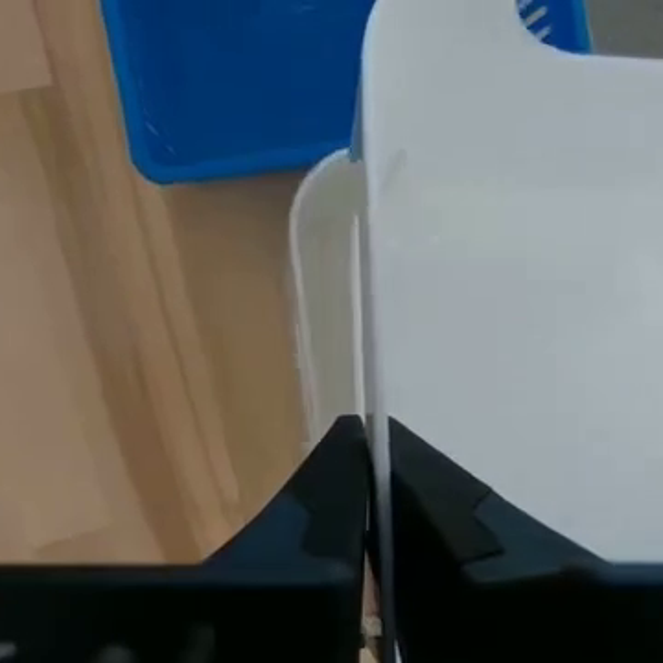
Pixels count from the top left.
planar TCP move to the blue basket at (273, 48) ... Left: 0.040 meters, then up: 0.093 meters
